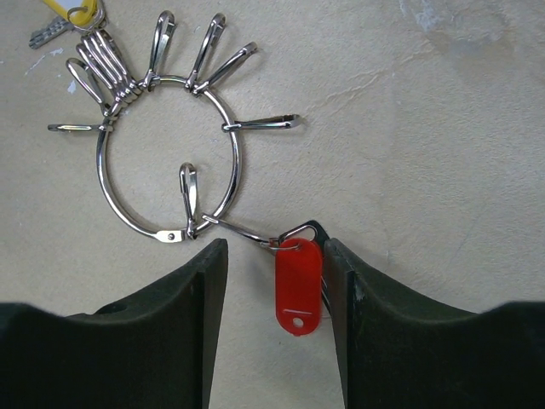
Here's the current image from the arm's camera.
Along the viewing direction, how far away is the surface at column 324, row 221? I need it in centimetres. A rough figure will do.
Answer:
Somewhere near 16 cm.
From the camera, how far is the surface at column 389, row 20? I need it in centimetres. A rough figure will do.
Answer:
Estimated at 14 cm.
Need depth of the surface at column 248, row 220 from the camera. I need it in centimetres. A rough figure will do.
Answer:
Depth: 17 cm.
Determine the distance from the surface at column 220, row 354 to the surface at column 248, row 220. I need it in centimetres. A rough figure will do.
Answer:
About 7 cm, straight-line.
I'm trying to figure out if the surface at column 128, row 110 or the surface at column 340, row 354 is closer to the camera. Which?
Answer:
That's the surface at column 340, row 354.
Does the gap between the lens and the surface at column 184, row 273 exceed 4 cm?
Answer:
Yes.
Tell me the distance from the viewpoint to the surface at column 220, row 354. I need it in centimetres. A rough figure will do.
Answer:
Roughly 18 cm from the viewpoint.
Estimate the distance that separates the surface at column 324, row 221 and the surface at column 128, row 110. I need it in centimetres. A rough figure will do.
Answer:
My estimate is 12 cm.
